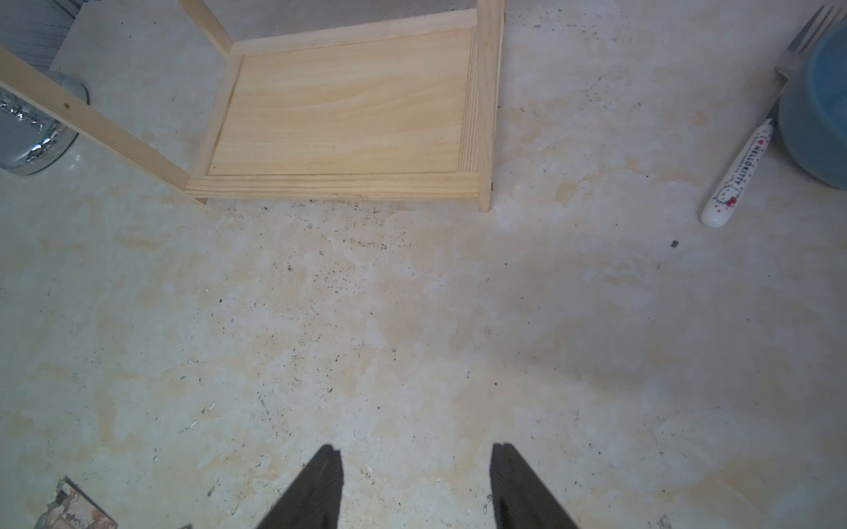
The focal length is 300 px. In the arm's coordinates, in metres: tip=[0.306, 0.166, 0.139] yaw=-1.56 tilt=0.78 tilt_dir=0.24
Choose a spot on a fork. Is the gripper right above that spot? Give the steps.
Fork: at (719, 210)
Spot straight below the gripper: (458, 409)
Offset right in the image ≈ 0.181 m
Offset up in the image ≈ 0.124 m
Image right, in the arm's axes = (cos(yaw), sin(yaw)) = (cos(-1.56), sin(-1.56)) = (0.011, -1.000)
Image up, in the arm's axes = (-sin(yaw), cos(yaw)) = (1.000, 0.011)
Move = offset right × image right + offset up × image up = 0.181 × (0.011, -1.000) + 0.124 × (1.000, 0.011) = (0.126, -0.180) m
Goal = tip + move = (0.306, 0.166) + (0.126, -0.180) = (0.432, -0.014) m
Distance to move = √(0.126² + (-0.180)²) = 0.220 m
Lined up (within 0.02 m)? 0.220 ≥ 0.02, so no
